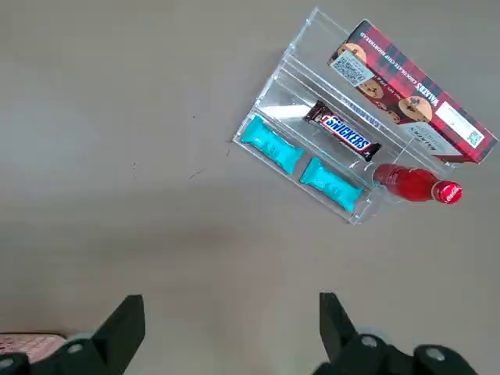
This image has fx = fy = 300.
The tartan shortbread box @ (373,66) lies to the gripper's right.
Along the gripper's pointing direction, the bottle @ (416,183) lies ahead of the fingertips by 27.4 cm.
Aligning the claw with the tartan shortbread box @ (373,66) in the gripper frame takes 15.9 cm to the right and 18.0 cm up.
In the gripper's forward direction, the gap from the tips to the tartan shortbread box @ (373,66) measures 23.8 cm.
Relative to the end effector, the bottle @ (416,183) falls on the right.
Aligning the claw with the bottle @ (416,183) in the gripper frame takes 24.0 cm to the right and 3.0 cm up.
